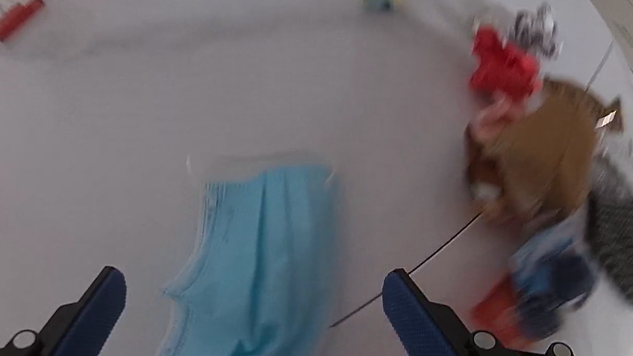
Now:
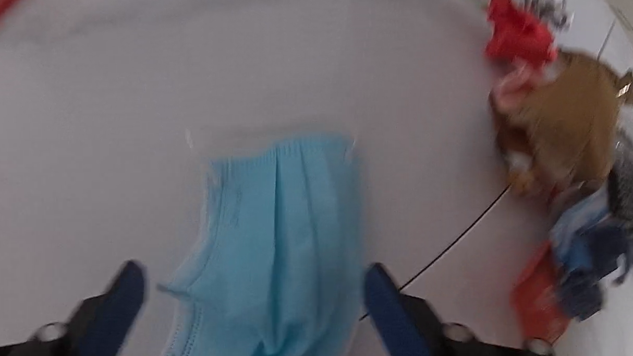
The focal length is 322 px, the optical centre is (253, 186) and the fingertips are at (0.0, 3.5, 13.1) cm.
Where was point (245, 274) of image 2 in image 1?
[230, 284]
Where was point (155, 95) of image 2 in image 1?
[160, 120]
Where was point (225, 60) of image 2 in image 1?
[225, 89]
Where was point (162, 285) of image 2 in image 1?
[161, 289]
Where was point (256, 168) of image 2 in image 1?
[246, 193]
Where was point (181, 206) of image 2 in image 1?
[178, 223]
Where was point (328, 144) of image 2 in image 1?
[310, 173]
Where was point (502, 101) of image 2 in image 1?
[481, 132]
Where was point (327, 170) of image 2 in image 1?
[307, 197]
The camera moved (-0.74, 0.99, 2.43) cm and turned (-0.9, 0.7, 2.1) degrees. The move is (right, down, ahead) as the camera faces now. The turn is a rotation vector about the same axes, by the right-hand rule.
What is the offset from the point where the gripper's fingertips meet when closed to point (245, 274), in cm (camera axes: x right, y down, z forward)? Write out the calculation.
Match in image 1: (230, 284)
Lens distortion: small
With the camera's turn undone = (230, 284) rotated by (0.9, -0.7, -2.1) degrees = (230, 279)
Parallax in x = 230 - 245 = -15 px
Pixels from centre = 230 - 253 = -23 px
Depth = (focal length · move right - pixels from centre · move ahead) / parallax = (322 · (-0.74) - (-23) · 2.43) / (-15) = (-238.28 - (-55.89)) / (-15) = -182.39 / (-15) = 12.2 cm
Right of the camera = (x - centre x) · depth / focal length = (245 - 253) · 12.2 / 322 = -0.3 cm
Down from the camera = (y - centre y) · depth / focal length = (274 - 186) · 12.2 / 322 = 3.3 cm
From the fingertips = (right, down, depth) - fingertips = (-0.3, 3.3, 12.2) - (0.0, 3.5, 13.1) = (-0.3, -0.2, -0.9) cm
If I closed now, would that point be between the fingertips? yes
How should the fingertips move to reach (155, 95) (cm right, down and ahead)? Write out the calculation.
Match in image 1: (160, 120)
Lens distortion: too large to triangulate
Depth by eye ≈ 18.2 cm
Right of the camera ≈ -5.9 cm
Down from the camera ≈ -5.5 cm
From the fingertips = (right, down, depth) - fingertips = (-5.9, -5.5, 18.2) - (0.0, 3.5, 13.1) = (-5.9, -9.0, 5.1) cm
If I closed now, would that point be between the fingertips? no
